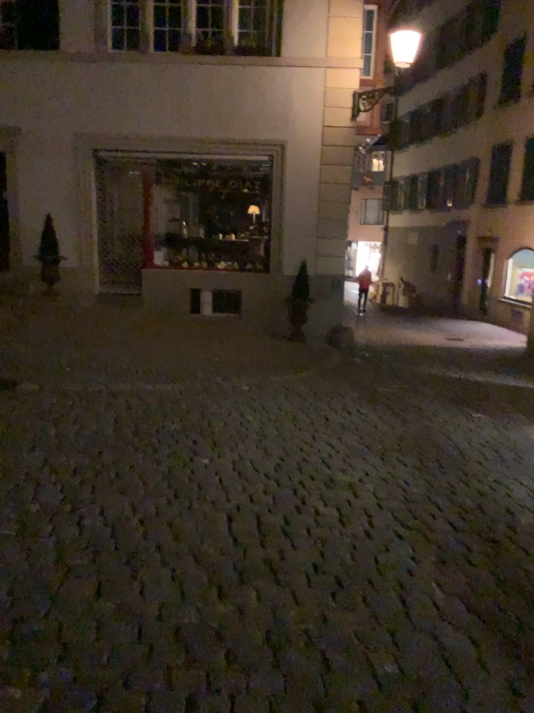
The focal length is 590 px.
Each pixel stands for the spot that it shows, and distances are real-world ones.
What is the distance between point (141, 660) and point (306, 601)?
741 mm

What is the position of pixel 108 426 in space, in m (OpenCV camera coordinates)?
(-1.20, 0.59, 4.51)

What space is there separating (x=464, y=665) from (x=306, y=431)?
111 inches

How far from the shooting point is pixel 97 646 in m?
2.03

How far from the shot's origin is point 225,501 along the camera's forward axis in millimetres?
3375

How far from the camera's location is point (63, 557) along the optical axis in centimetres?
258

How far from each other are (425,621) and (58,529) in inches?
67.6

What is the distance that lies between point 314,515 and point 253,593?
91 centimetres

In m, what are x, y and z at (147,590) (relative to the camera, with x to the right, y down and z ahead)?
(-0.48, 0.98, 2.39)

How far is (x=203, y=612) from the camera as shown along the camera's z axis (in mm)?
2281

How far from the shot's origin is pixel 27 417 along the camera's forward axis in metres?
4.51

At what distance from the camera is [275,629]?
2221 mm

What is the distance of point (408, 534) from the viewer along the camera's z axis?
316cm

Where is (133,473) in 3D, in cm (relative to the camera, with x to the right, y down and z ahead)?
(-82, 77, 363)

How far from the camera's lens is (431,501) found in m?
3.65

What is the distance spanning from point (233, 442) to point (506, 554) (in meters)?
2.06

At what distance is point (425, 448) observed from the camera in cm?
469
